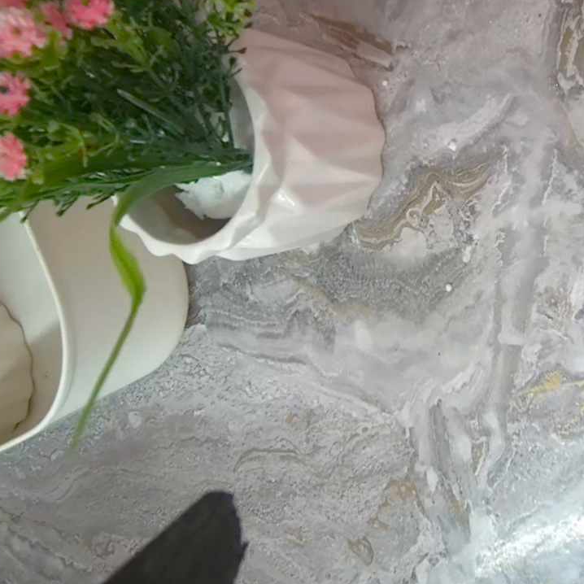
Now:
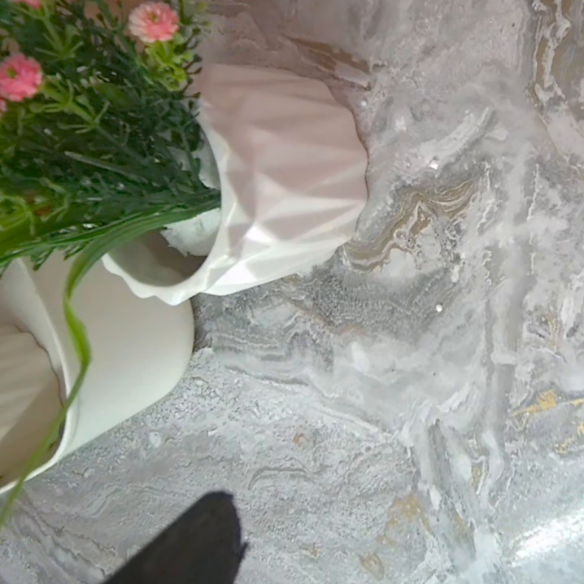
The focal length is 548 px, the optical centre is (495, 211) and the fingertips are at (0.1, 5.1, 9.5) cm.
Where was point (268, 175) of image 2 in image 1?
[298, 139]
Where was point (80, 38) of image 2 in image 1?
out of view
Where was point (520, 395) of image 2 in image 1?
[526, 376]
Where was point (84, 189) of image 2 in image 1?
[130, 130]
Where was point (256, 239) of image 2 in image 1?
[282, 202]
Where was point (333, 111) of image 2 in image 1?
[356, 87]
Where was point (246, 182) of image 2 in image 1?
[279, 143]
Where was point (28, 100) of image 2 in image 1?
[94, 31]
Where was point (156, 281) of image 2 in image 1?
[173, 239]
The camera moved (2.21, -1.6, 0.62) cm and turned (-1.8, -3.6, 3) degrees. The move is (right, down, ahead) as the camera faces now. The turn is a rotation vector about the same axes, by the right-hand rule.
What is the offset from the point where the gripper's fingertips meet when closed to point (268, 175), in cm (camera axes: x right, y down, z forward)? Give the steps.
In image 1: (298, 139)
Lens distortion: small
Without the rotation = (298, 139) rotated by (1.8, 3.6, -3) degrees = (331, 132)
Disparity in x = 331 - 268 = 63 px
Pixels from centre = 331 - 495 = -164 px
Depth = (focal length * move right - pixels from centre * move ahead) / disparity = (548 * 2.21 - (-164) * 0.62) / 63 = (1211.08 - (-101.68)) / 63 = 1312.76 / 63 = 20.8 cm
Right of the camera = (x - centre x) * depth / focal length = (268 - 495) * 20.8 / 548 = -8.6 cm
Down from the camera = (y - centre y) * depth / focal length = (175 - 211) * 20.8 / 548 = -1.4 cm
From the fingertips = (right, down, depth) - fingertips = (-8.6, -1.4, 20.8) - (0.1, 5.1, 9.5) = (-8.7, -6.5, 11.3) cm
Would closing now pinch that exact spot? no
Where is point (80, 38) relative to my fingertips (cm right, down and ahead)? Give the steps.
In image 1: out of view, so can't triangulate
Depth by eye: about 14.7 cm
Right of the camera: about -11.1 cm
Down from the camera: about -4.3 cm
From the fingertips = (right, down, depth) - fingertips = (-11.1, -4.3, 14.7) - (0.1, 5.1, 9.5) = (-11.2, -9.4, 5.2) cm
Would closing now pinch that exact spot? no
